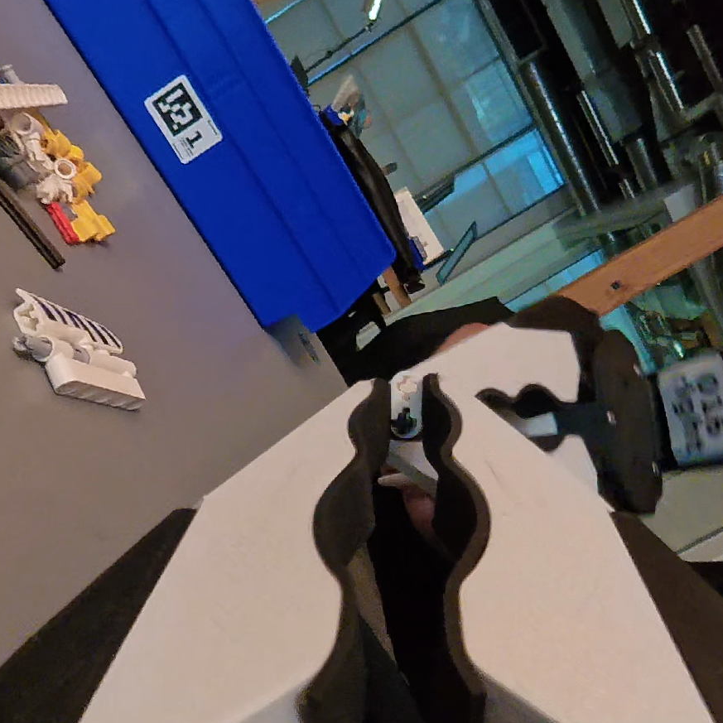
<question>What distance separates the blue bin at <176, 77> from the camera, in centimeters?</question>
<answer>It's 42.5 cm away.</answer>
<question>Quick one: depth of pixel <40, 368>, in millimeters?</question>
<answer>Around 192 mm.</answer>
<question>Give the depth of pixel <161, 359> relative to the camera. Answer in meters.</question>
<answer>0.274 m or so.</answer>
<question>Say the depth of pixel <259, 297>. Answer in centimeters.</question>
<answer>Close to 45.7 cm.</answer>
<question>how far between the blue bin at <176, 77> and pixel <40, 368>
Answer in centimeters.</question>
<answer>They're about 28.6 cm apart.</answer>
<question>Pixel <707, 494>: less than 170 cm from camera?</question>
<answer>No.</answer>
